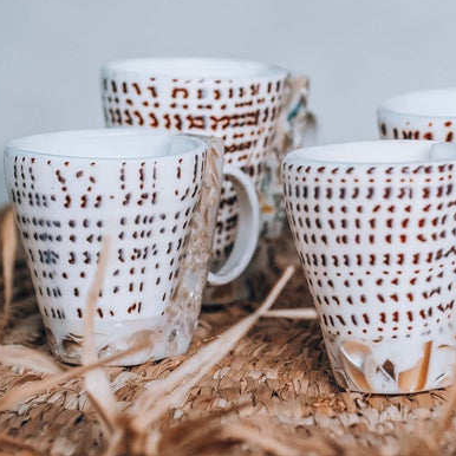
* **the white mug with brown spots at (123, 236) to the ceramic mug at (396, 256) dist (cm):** 10.7
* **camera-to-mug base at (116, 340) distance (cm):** 68.2
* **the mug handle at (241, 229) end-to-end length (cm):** 4.5
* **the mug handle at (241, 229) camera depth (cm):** 75.2
